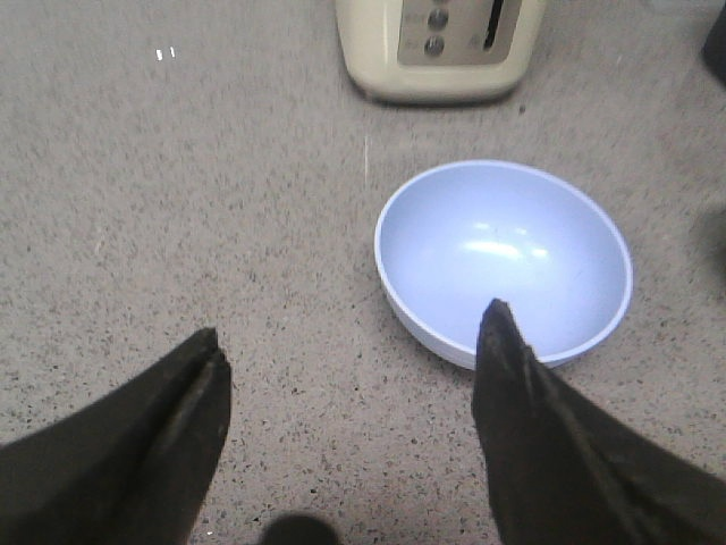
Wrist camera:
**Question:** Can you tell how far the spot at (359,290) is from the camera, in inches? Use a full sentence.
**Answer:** The spot at (359,290) sits 13.5 in from the camera.

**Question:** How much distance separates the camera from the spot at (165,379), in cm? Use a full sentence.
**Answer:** The spot at (165,379) has a depth from the camera of 8.7 cm.

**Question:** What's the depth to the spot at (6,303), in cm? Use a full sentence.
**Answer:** The range from the camera to the spot at (6,303) is 33.0 cm.

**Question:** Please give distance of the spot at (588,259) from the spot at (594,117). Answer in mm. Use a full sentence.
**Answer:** The spot at (588,259) and the spot at (594,117) sit about 185 mm from each other.

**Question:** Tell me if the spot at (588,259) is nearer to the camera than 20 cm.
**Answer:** No

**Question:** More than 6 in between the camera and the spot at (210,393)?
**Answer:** No

